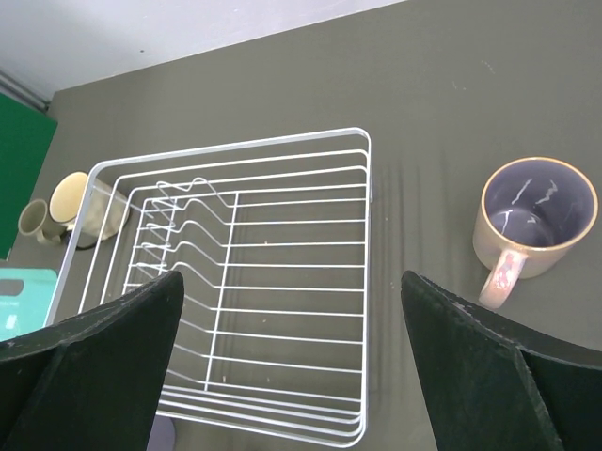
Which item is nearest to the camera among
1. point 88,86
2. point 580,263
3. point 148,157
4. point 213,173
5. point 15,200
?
point 580,263

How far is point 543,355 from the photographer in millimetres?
69

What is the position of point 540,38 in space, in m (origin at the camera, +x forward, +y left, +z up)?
(0.483, -0.317, 0.253)

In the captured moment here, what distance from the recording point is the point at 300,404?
0.425 m

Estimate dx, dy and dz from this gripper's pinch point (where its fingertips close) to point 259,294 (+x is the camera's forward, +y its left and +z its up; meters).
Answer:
(0.341, 0.052, -0.068)

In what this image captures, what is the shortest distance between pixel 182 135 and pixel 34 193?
14.11 inches

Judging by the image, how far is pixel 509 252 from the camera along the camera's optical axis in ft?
1.030

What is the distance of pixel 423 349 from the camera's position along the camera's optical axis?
123mm

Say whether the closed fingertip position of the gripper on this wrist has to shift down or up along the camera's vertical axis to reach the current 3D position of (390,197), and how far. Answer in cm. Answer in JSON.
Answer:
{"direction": "up", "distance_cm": 6.0}

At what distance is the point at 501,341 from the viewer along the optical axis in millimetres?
80

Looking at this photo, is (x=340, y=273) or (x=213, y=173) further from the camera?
(x=213, y=173)

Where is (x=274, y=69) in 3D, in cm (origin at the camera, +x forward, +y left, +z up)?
(62.9, 4.6, 27.3)

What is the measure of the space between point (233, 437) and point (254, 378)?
72 mm

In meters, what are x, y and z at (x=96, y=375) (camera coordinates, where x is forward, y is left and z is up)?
(0.083, 0.047, -0.034)

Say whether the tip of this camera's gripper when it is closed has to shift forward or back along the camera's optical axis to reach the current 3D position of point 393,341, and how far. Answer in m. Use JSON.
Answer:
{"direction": "forward", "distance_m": 0.265}

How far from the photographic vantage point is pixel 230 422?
44.7 cm

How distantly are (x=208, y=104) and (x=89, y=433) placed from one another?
64.1cm

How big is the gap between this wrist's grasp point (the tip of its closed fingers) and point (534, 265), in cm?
29.0

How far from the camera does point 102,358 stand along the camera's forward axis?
3.39 inches

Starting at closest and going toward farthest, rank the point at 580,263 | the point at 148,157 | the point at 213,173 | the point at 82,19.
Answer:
the point at 580,263 → the point at 148,157 → the point at 213,173 → the point at 82,19

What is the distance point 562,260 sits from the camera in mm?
386

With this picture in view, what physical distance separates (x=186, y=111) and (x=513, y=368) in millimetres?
688

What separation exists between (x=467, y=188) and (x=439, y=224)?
56 millimetres

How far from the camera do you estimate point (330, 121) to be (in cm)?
54.9

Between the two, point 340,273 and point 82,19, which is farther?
point 82,19

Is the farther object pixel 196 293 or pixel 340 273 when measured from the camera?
pixel 196 293

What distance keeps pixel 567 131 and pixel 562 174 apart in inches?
6.31
